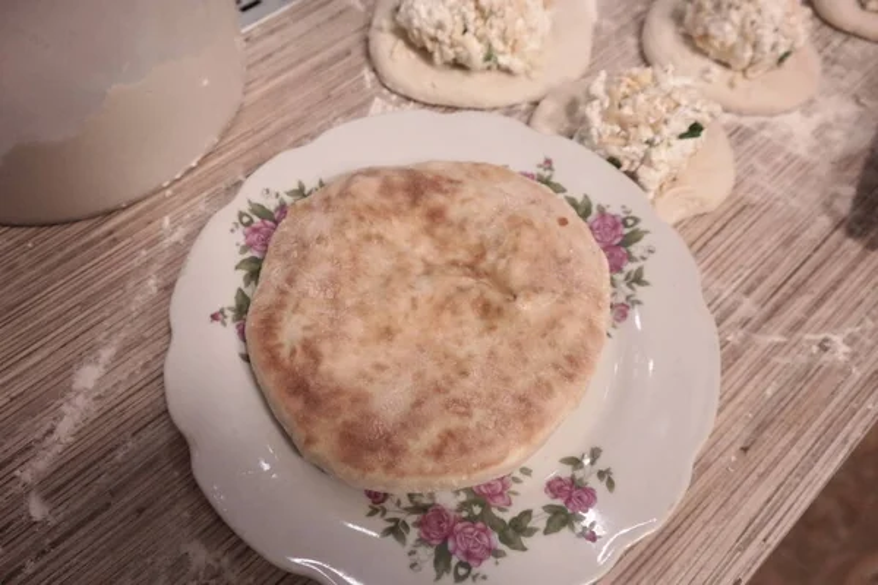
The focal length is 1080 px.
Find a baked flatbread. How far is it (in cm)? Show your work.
Location: (426, 323)
Edges: (259, 385), (605, 259)
Apparent size = sqrt((605 - 259)**2 + (385 - 259)**2) = 368 px
Actual size ~ 15.5 cm
Depth = focal length * actual size / apparent size = 1080 * 15.5 / 368 = 45.5 cm
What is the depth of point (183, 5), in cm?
48.3
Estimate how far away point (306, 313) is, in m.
0.456
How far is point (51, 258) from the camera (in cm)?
53.2
